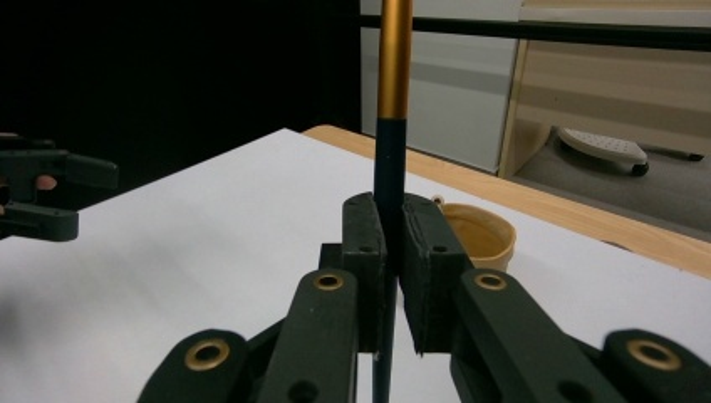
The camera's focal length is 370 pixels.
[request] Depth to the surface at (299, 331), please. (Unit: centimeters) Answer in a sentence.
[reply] Looking through the camera, the surface at (299, 331) is about 5.7 cm away.
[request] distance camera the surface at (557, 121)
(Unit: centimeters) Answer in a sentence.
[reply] The surface at (557, 121) appears at a camera distance of 135.3 cm.
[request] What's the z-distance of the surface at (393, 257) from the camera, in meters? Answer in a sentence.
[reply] The distance between the lens and the surface at (393, 257) is 0.103 m.
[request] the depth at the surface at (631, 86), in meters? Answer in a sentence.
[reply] The distance between the lens and the surface at (631, 86) is 1.162 m.
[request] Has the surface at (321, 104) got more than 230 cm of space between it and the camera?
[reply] nope
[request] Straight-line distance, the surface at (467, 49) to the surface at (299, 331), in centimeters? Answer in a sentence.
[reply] The estimated distance from the surface at (299, 331) to the surface at (467, 49) is 155.9 cm.
